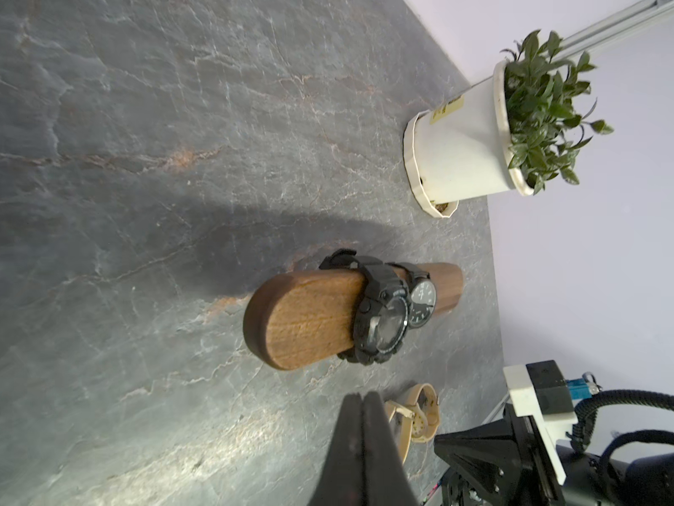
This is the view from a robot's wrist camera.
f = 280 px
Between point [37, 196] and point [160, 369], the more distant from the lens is point [160, 369].
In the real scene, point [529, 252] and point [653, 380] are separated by 31 cm, point to point.
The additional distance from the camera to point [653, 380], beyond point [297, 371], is 26 cm.
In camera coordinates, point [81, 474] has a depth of 16 cm.
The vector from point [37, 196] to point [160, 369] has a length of 11 cm.
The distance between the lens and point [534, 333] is 64 cm.
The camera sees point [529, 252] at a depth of 66 cm.
